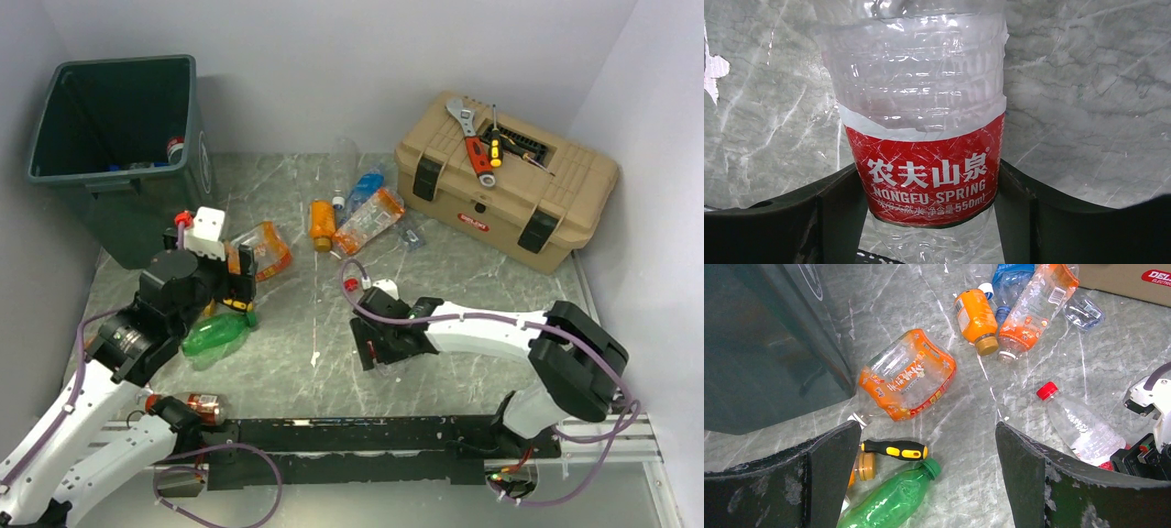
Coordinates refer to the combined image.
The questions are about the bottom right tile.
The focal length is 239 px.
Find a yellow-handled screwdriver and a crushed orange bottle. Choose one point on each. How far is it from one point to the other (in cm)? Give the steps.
Yellow-handled screwdriver: at (893, 450), depth ~ 36.3 cm
Crushed orange bottle: at (908, 377), depth ~ 38.4 cm
Offset across the image ~ 11.4 cm
Depth offset = 38.4 - 36.3 = 2.1 cm
Straight-line distance = sqrt(offset across the image**2 + depth offset**2) = sqrt(11.4**2 + 2.1**2) = 11.6 cm
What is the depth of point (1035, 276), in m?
0.418
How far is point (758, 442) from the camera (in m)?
0.395
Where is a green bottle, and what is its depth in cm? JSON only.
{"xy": [891, 500], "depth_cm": 31.7}
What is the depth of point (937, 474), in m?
0.350
